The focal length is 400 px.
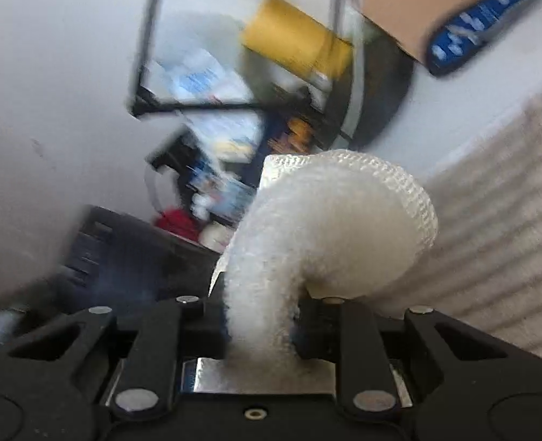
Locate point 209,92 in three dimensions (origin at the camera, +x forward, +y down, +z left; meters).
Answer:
(0.451, -0.149, 0.072)

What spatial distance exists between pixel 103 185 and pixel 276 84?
59.4 centimetres

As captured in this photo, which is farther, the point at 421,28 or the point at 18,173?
the point at 18,173

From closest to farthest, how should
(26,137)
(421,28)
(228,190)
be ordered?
(421,28)
(228,190)
(26,137)

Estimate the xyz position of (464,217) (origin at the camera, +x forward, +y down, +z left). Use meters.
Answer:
(0.242, 0.000, -0.127)

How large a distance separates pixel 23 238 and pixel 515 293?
1.49 meters

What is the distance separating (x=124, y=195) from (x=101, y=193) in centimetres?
7.3

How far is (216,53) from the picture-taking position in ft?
1.39

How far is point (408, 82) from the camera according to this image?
365 mm

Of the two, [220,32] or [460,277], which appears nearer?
[460,277]

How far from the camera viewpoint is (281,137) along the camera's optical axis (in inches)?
19.81

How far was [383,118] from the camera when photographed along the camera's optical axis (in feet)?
1.22

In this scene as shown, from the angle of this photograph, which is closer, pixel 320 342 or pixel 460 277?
pixel 320 342

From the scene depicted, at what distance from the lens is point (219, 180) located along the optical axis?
543mm

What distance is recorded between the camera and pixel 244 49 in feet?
1.62

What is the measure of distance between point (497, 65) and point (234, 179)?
0.35 metres

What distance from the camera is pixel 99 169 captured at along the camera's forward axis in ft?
2.93

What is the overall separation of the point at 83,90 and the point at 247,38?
41.2cm

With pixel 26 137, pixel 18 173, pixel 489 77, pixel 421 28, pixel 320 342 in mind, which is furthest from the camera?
pixel 18 173

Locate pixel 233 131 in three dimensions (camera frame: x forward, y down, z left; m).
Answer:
(0.494, -0.111, 0.047)

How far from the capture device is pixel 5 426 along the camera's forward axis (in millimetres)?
44

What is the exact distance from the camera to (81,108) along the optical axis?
74.4 centimetres
